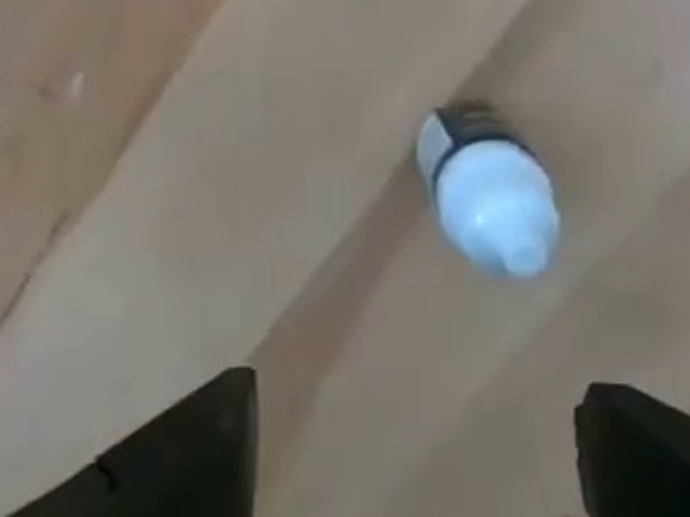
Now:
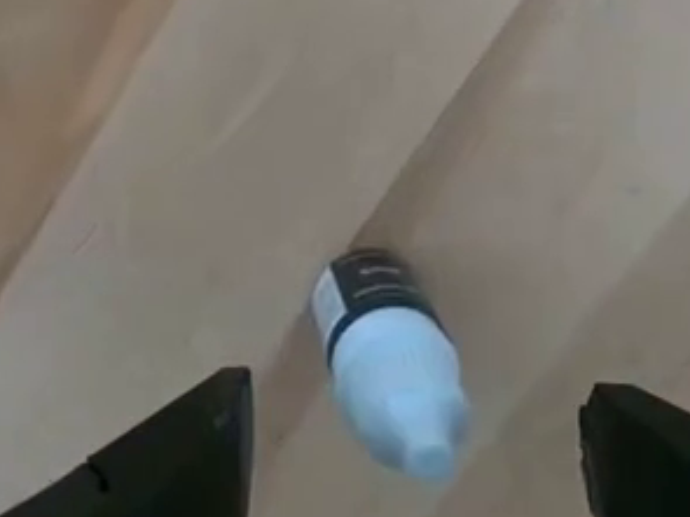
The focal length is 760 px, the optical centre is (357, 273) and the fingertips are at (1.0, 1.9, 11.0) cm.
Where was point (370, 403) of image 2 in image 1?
[473, 214]
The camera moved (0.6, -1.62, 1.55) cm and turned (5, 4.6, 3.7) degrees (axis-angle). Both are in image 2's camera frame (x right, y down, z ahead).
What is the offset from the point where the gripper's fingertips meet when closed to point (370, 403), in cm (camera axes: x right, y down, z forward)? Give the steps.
Match in image 1: (473, 214)
Lens distortion: small
With the camera's turn undone = (473, 214) rotated by (-5, -4.6, -3.7) degrees = (409, 275)
Disparity in y = 275 - 403 = -128 px
Pixels from centre = 275 - 273 = 2 px
Depth = (focal length * move down - pixels from centre * move ahead) / disparity = (760 * (-1.62) - 2 * 1.55) / (-128) = (-1231.2 - 3.1) / (-128) = -1234.3 / (-128) = 9.6 cm
Right of the camera = (x - centre x) * depth / focal length = (370 - 357) * 9.6 / 760 = 0.2 cm
Down from the camera = (y - centre y) * depth / focal length = (403 - 273) * 9.6 / 760 = 1.6 cm
From the fingertips = (right, down, depth) - fingertips = (0.2, 1.6, 9.6) - (1.0, 1.9, 11.0) = (-0.8, -0.3, -1.4) cm
Is that point where the fingertips would close? yes
